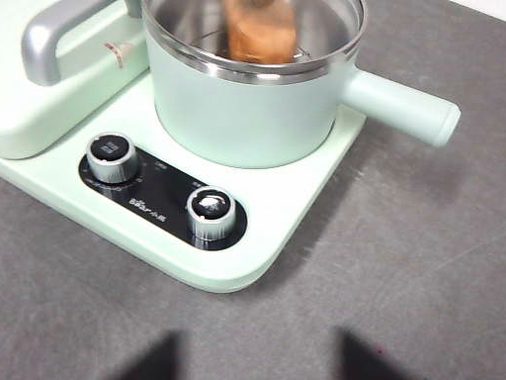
Looking through the camera, the chrome handle located at (47, 27) is about 300 mm away.
The estimate for the length of the pot handle located at (412, 111) is 80 mm.
The camera is separated from the pot handle located at (412, 111) by 309 mm.
